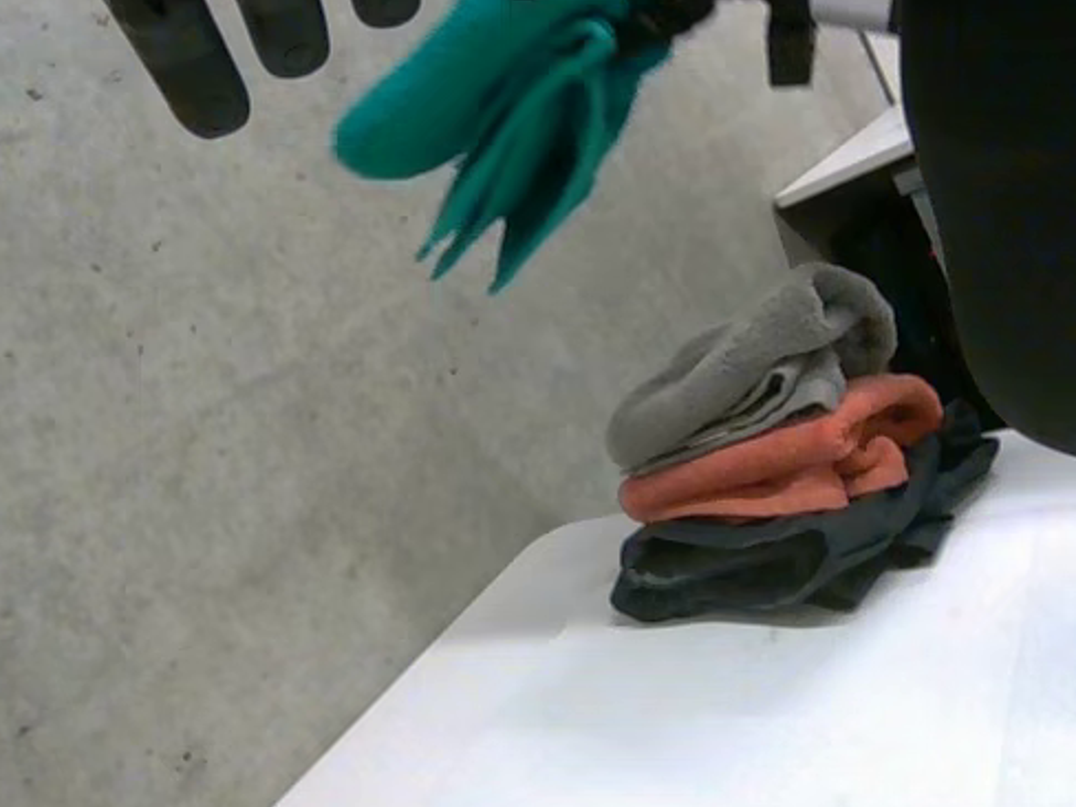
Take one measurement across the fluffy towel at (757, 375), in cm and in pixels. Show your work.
True size ≈ 22.6 cm
Edges: (625, 468), (877, 293)
Size in the image = √((877 - 625)² + (468 - 293)²) = 307 px
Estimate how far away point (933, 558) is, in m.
0.556
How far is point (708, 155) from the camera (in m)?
1.583
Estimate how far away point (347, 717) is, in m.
0.750
